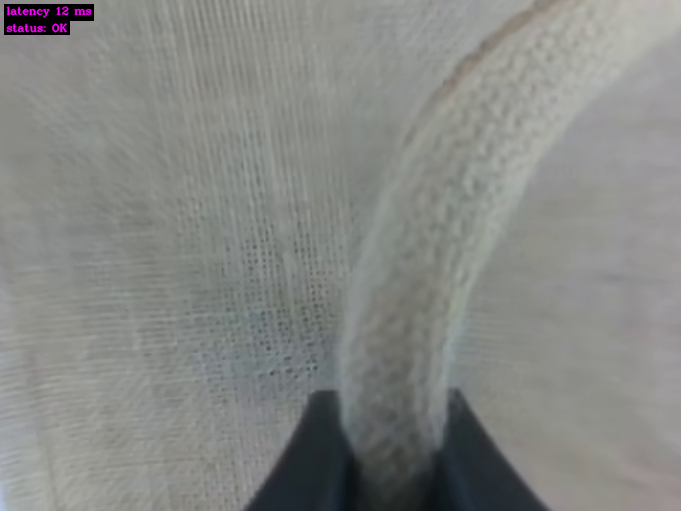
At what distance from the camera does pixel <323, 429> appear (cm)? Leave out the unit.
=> 10.6
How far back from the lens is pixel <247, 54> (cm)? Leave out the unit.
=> 15.6
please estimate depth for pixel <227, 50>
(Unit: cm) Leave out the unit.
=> 15.6
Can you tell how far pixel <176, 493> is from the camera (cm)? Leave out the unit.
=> 17.2
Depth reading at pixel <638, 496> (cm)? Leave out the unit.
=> 17.4
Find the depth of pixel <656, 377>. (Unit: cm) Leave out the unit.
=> 16.9
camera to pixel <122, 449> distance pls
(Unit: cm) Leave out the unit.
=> 17.0
